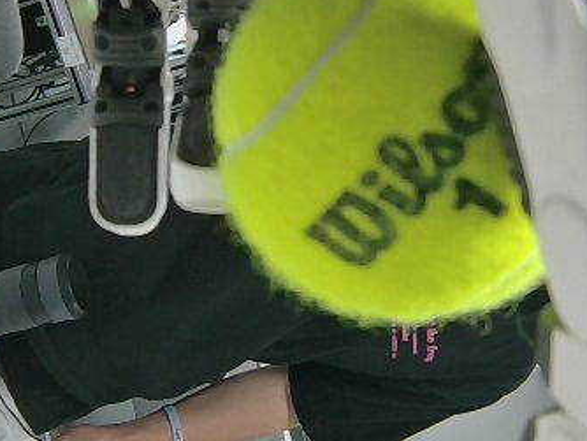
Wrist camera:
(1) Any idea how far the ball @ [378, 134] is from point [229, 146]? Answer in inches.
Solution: 0.8
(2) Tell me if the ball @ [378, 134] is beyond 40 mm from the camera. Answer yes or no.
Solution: Yes.
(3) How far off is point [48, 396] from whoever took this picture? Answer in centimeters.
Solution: 112.6
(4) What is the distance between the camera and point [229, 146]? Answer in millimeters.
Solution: 111
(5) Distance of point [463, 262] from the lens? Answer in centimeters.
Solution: 10.8
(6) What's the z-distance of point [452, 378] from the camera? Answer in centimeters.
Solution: 118.8
